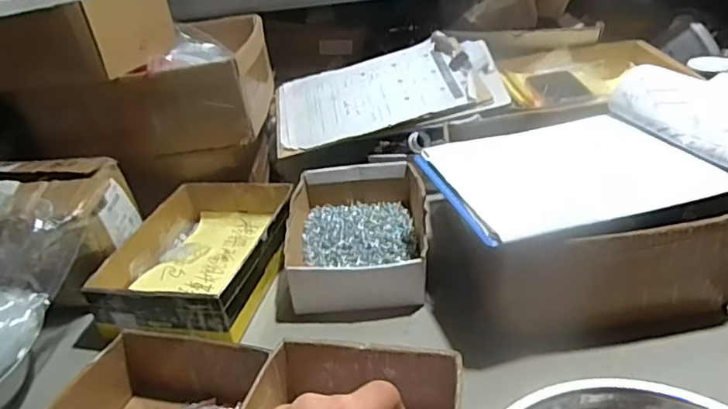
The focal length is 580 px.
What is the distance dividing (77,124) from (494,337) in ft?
1.910

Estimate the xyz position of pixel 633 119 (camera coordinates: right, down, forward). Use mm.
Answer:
(324, -102, 694)

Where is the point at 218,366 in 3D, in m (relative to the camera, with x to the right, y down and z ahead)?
(-0.140, 0.156, 0.554)

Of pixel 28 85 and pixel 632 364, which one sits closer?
pixel 632 364

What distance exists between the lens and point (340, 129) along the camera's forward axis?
851 millimetres

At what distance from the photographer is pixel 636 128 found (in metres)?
0.691

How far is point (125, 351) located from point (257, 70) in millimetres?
437

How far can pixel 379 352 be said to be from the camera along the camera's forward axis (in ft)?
1.612

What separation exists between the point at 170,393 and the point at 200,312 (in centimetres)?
8.3

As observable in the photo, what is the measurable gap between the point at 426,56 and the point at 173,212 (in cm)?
46.9

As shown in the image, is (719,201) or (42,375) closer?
(719,201)

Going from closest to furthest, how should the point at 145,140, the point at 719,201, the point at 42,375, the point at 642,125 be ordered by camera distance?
the point at 719,201 → the point at 42,375 → the point at 642,125 → the point at 145,140

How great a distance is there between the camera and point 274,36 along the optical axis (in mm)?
1032

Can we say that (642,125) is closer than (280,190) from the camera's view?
Yes

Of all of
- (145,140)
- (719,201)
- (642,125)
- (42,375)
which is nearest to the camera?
(719,201)

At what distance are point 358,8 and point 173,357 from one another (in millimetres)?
805

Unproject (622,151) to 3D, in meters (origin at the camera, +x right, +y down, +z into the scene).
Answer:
(0.300, -0.062, 0.672)

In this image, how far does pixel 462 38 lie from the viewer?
985 millimetres

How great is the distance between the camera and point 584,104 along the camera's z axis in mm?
795

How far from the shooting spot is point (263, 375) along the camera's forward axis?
0.476 metres

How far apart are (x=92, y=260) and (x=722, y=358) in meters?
0.673

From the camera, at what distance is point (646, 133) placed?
2.228 feet

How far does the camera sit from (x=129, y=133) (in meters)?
0.766
